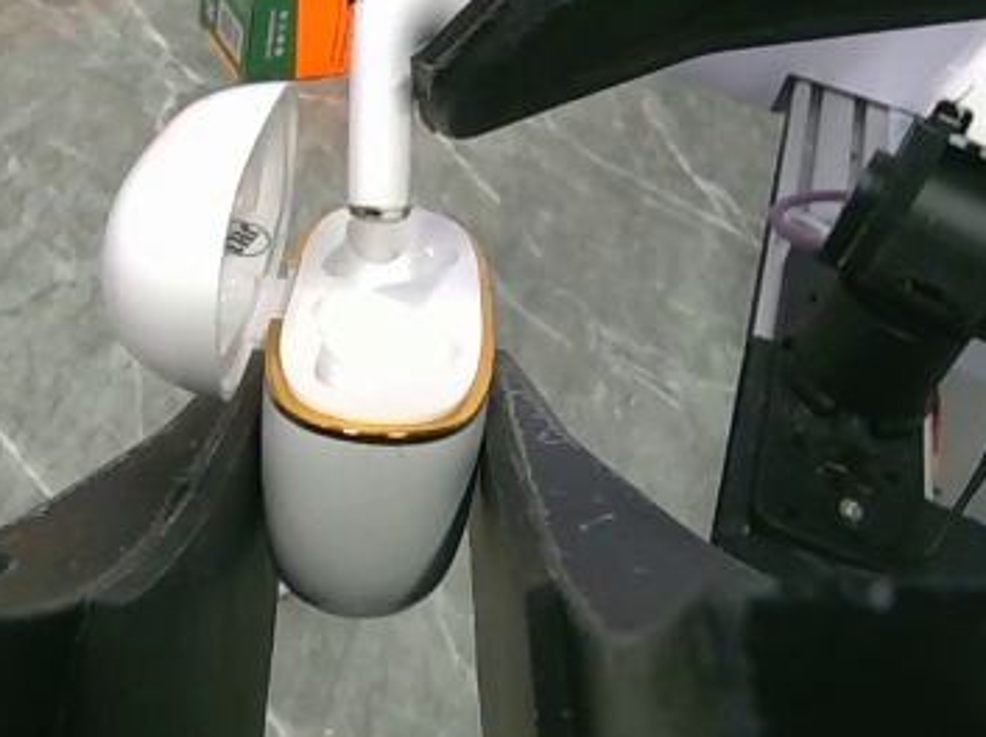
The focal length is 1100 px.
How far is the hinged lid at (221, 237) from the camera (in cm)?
11.7
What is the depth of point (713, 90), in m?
0.71
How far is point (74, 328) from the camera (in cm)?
45.3
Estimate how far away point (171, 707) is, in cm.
7.5
